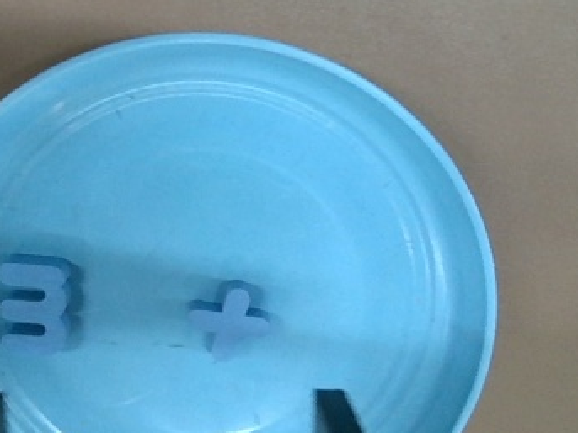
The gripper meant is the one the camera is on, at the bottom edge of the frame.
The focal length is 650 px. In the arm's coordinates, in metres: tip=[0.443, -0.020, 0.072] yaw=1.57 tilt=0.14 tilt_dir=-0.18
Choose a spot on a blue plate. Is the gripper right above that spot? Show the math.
Blue plate: at (192, 233)
Spot straight below the gripper: (175, 294)
Offset right in the picture ≈ 0.007 m
Offset up in the picture ≈ 0.023 m
Picture right, in the arm's axes = (cos(yaw), sin(yaw)) = (cos(1.57), sin(1.57)) = (0.001, 1.000)
Picture up, in the arm's axes = (-sin(yaw), cos(yaw)) = (-1.000, 0.001)
Move = offset right × picture right + offset up × picture up = 0.007 × (0.001, 1.000) + 0.023 × (-1.000, 0.001) = (-0.023, 0.007) m
New position = tip + move = (0.443, -0.020) + (-0.023, 0.007) = (0.420, -0.013) m
Distance to move = √((-0.023)² + 0.007²) = 0.024 m
Lined up (within 0.02 m)? 0.024 ≥ 0.02, so no
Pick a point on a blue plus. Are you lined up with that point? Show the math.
Blue plus: at (230, 319)
Spot straight below the gripper: (175, 294)
Offset right in the picture ≈ 0.019 m
Offset up in the picture ≈ -0.009 m
Picture right, in the arm's axes = (cos(yaw), sin(yaw)) = (cos(1.57), sin(1.57)) = (0.001, 1.000)
Picture up, in the arm's axes = (-sin(yaw), cos(yaw)) = (-1.000, 0.001)
Move = offset right × picture right + offset up × picture up = 0.019 × (0.001, 1.000) + (-0.009) × (-1.000, 0.001) = (0.009, 0.019) m
New position = tip + move = (0.443, -0.020) + (0.009, 0.019) = (0.452, -0.001) m
Distance to move = √(0.009² + 0.019²) = 0.021 m
Lined up (within 0.02 m)? 0.021 ≥ 0.02, so no
